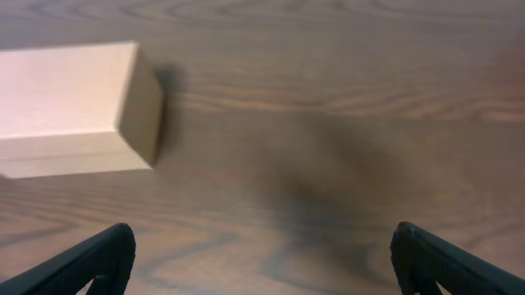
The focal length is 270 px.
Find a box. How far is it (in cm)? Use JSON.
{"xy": [80, 97], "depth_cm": 28.6}
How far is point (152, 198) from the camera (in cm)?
33.5
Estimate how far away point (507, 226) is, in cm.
30.5
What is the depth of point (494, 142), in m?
0.359
